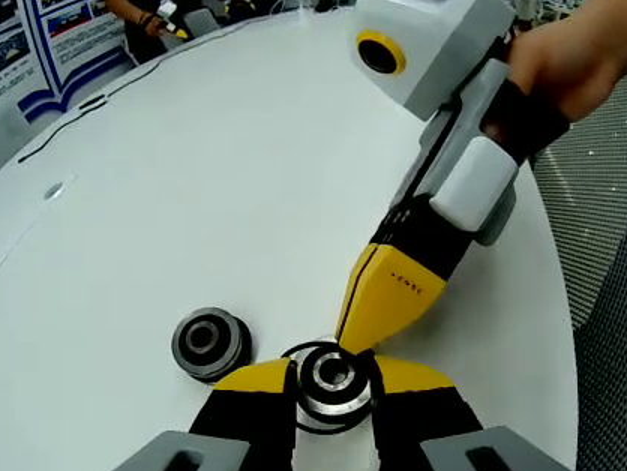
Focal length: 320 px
Estimate the distance between the camera and the metal wheel at [333, 387]. Give it in cm. Format: JSON
Answer:
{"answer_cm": 12.2}
how much deeper in the frame is point [89, 162] than point [537, 320]
Give it in cm. Format: JSON
Answer:
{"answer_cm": 25.3}
Less than 30 centimetres from the camera: is that where point [123, 153] is? Format: JSON
Answer:
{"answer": false}
From where this photo was taken, how far away is point [288, 293] in cm? Format: JSON
Answer:
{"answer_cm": 19.5}
So is point [443, 35] further from the camera than 8 centimetres, would you say? Format: JSON
Answer:
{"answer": true}
Checking: how far is point [512, 39] from my camera right now in cm? Format: JSON
Answer:
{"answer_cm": 10.6}
please estimate depth for point [177, 144]
Give it in cm. Format: JSON
Answer:
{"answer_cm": 37.2}
Compute the norm of the vector from the metal wheel at [333, 387] to point [443, 35]. Give it in cm. Format: JSON
Answer:
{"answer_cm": 15.3}
